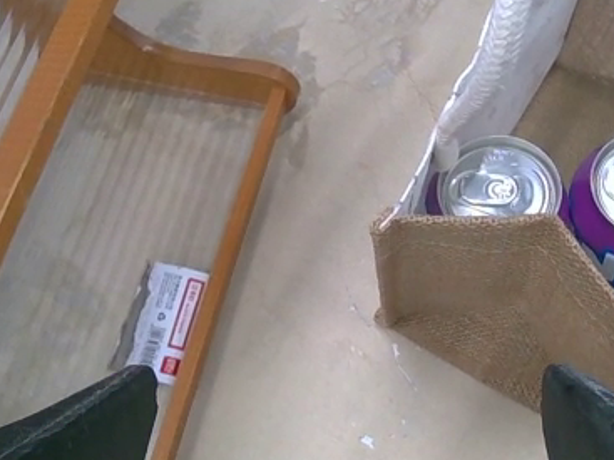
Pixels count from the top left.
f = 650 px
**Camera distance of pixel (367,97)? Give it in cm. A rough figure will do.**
45 cm

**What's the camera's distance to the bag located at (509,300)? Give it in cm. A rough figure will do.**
30 cm

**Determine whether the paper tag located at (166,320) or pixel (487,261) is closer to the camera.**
pixel (487,261)

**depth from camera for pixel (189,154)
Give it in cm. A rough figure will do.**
46 cm

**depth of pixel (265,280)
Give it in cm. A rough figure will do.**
41 cm

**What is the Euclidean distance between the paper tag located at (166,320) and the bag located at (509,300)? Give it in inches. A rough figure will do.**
8 in

